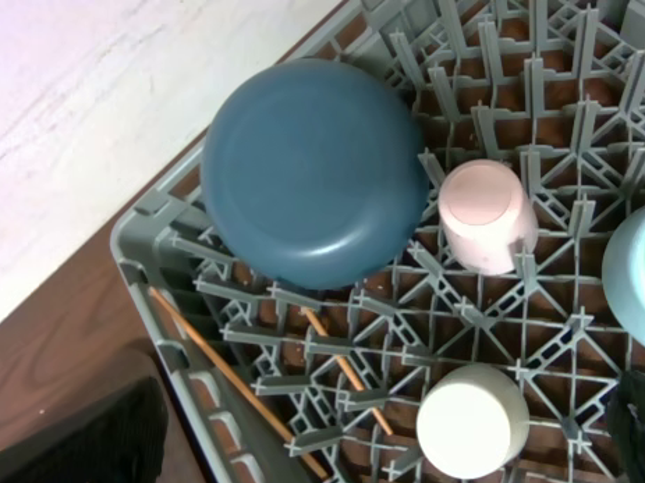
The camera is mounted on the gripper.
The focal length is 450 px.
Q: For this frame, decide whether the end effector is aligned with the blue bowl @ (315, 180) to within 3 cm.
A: No.
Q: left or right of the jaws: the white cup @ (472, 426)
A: Right.
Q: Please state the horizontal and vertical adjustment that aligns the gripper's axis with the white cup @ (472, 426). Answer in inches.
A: 2.2 in to the right; 5.5 in down.
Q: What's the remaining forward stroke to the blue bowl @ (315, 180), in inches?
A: ~10.6 in.
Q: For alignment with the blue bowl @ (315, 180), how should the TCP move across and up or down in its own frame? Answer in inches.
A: 2.1 in to the left; 1.0 in down.
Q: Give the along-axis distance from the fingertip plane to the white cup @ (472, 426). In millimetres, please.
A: ~132 mm.
